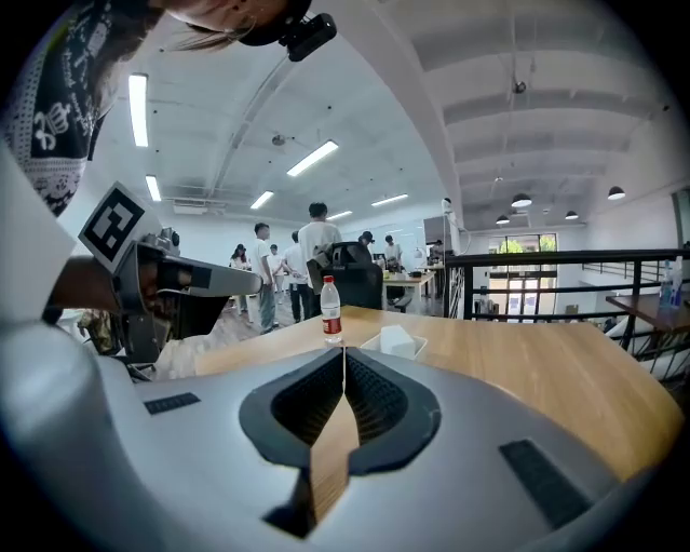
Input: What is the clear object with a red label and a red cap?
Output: A plastic bottle
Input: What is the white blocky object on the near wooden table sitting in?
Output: A white tray
Input: how far is the spot at pixel (207, 274) from the spot at (395, 344) in real life
Round it. Say it as you would aloud.
Output: thirty-four centimetres
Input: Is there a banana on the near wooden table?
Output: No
